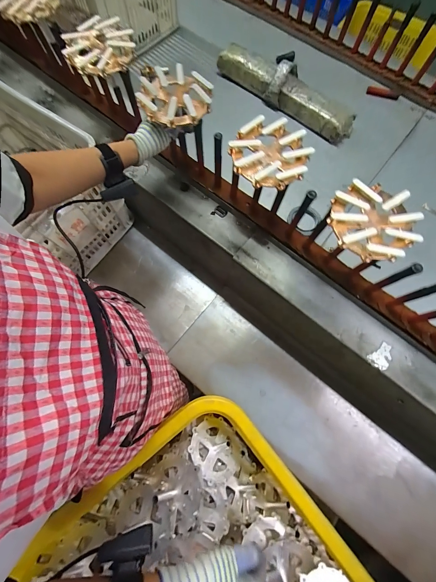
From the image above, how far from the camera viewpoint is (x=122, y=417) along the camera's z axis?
32.2 centimetres

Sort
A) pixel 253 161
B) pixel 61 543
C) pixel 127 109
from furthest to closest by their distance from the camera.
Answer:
1. pixel 127 109
2. pixel 61 543
3. pixel 253 161

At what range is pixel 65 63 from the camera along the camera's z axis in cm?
66.7

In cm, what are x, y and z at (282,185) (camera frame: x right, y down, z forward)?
(10.9, -17.6, 41.5)

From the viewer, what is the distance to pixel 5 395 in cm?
19.5

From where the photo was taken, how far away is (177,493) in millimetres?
507

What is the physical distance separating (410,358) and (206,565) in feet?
1.637

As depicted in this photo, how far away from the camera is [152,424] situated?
1.505 ft

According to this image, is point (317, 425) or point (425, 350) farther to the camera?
point (317, 425)

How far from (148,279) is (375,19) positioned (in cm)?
241.7

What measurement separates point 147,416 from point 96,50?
728 millimetres

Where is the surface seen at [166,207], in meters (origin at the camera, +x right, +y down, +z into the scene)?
(-0.130, -0.211, 0.628)

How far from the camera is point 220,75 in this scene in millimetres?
785

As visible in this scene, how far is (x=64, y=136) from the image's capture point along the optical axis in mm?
592

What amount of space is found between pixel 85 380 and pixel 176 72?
583mm

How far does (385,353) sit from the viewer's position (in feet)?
1.667

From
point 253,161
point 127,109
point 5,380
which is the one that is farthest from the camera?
point 127,109

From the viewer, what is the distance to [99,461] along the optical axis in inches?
12.99

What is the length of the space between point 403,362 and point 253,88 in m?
0.833

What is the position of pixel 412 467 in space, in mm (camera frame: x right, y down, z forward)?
(467, 424, 597)

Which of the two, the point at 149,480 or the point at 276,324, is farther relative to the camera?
the point at 276,324

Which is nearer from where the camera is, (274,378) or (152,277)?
(274,378)

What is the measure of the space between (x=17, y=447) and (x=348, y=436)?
0.681 metres
